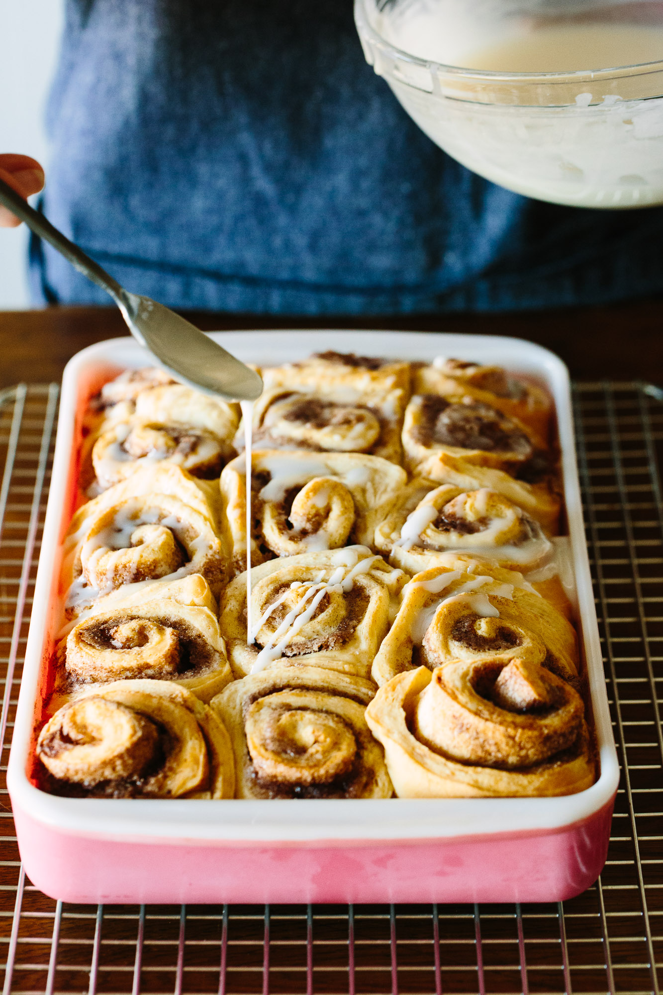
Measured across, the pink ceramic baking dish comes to 221mm.
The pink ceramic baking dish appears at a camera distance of 543mm.
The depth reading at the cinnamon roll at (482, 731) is 559mm.
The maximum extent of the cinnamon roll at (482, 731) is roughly 83mm.
